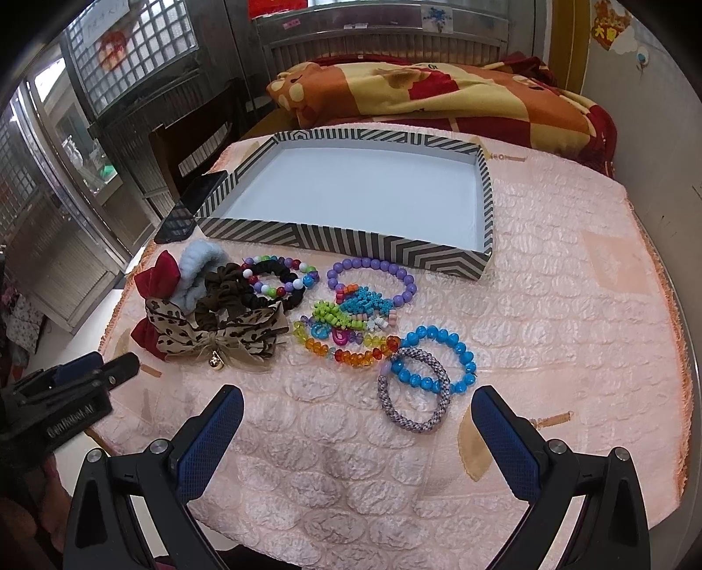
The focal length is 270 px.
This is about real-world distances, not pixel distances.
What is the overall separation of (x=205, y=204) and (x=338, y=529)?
1.185 ft

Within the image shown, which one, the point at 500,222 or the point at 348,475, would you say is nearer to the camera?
the point at 348,475

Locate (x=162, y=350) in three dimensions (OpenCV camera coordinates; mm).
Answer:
(-174, 37, 201)

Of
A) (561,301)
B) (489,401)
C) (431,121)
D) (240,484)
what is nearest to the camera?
(489,401)

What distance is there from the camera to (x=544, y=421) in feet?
0.53

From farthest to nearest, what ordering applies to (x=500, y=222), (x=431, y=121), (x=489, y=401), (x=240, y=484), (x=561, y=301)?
(x=431, y=121), (x=500, y=222), (x=561, y=301), (x=240, y=484), (x=489, y=401)

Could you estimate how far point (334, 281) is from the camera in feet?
0.79

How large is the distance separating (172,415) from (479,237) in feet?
1.12

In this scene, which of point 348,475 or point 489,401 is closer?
point 489,401

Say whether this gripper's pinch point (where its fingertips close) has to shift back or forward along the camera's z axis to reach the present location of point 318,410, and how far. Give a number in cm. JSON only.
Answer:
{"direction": "forward", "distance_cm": 6.0}

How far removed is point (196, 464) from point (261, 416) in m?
0.13

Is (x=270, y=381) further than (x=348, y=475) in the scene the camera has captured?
Yes

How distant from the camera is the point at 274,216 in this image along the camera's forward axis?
0.30 meters

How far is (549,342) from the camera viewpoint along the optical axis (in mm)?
194

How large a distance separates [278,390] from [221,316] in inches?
3.89

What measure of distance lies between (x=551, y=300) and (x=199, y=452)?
0.946 ft

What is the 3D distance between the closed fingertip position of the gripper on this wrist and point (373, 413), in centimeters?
6.9

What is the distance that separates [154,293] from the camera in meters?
0.22

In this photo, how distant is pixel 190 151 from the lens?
429mm

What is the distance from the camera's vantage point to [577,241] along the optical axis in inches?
9.77

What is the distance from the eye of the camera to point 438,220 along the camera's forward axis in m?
0.27

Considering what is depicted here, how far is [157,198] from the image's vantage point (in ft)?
3.06

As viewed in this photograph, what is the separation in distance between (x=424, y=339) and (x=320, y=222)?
0.561 ft

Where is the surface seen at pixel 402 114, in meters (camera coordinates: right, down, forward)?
(0.080, -0.324, 0.356)

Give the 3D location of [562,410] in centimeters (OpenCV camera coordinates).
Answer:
(17.2, 8.2, 16.3)

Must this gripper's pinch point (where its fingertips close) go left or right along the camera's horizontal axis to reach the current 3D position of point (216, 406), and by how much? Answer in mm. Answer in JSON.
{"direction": "left", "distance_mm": 51}

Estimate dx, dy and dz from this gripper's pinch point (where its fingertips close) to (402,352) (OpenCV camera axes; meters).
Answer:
(0.035, -0.006, 0.066)
